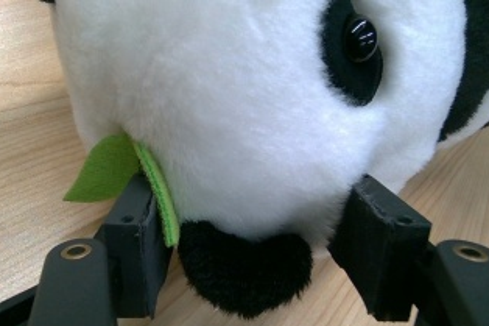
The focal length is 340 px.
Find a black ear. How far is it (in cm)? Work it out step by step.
Pixel: (248, 276)
Edges: (236, 314), (247, 240)
Size in the image = √((247 - 236)² + (314 - 240)²) = 75 px
Physical size ≈ 2.0 cm
Depth = focal length × physical size / size in the image = 340 × 2.0 / 75 = 9.1 cm
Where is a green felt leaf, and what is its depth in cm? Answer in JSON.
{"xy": [111, 167], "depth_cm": 9.8}
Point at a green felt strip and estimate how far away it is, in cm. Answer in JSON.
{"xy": [150, 164], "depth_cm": 8.1}
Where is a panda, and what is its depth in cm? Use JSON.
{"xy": [279, 97], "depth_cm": 7.9}
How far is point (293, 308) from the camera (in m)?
0.138
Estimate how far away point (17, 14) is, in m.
0.161
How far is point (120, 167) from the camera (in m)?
0.098
